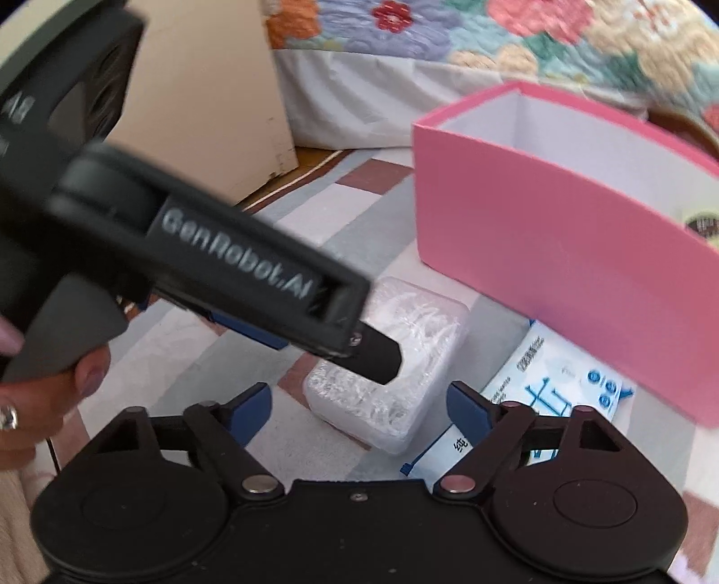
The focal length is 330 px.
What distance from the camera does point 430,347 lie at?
0.570 feet

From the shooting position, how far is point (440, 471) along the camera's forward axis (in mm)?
151

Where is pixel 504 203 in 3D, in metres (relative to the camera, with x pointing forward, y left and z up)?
(0.161, -0.079, 0.058)

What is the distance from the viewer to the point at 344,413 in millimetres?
161

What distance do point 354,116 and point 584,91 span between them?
11.25 inches

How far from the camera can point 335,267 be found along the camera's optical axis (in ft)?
0.26

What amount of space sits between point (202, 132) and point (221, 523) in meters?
0.35

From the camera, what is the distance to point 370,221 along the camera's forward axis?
0.961 feet

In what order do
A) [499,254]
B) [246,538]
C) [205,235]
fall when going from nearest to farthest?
[246,538]
[205,235]
[499,254]

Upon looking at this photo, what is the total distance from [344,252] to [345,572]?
246mm

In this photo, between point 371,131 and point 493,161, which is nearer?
point 493,161

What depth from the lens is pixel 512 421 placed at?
8.0cm

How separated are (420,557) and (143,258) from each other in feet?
0.25

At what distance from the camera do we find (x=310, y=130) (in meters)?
0.41

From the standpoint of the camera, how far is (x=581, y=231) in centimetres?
13.6

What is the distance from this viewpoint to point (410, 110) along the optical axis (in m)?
0.35

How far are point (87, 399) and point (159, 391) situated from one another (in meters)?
0.08

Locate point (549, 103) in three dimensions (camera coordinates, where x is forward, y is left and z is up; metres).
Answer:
(0.243, -0.189, 0.207)

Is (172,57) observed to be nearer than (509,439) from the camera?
No

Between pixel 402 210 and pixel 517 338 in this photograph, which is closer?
pixel 517 338

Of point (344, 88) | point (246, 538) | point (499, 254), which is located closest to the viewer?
point (246, 538)

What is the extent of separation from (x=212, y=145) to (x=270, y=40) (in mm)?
191

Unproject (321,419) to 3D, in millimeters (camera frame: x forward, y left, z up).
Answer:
(180, 20, -60)
